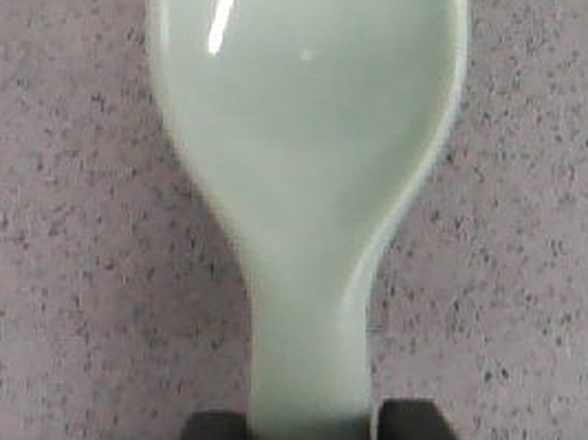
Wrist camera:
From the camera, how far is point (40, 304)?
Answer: 385 mm
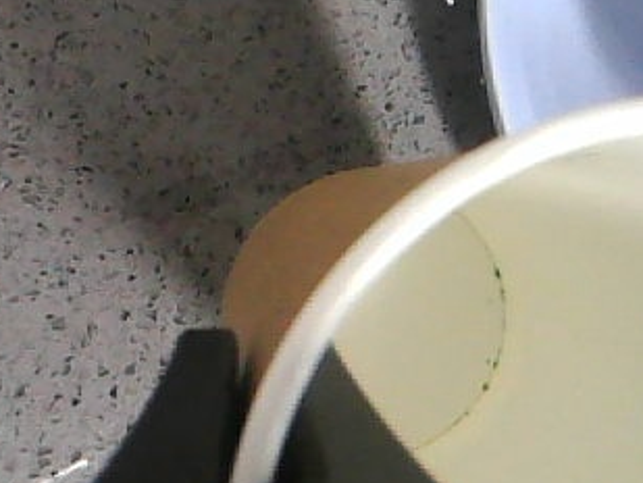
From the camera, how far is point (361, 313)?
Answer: 206 mm
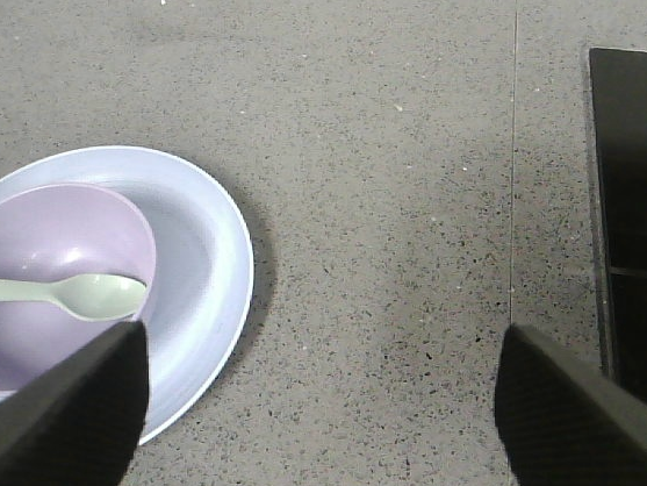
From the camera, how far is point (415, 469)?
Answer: 329 mm
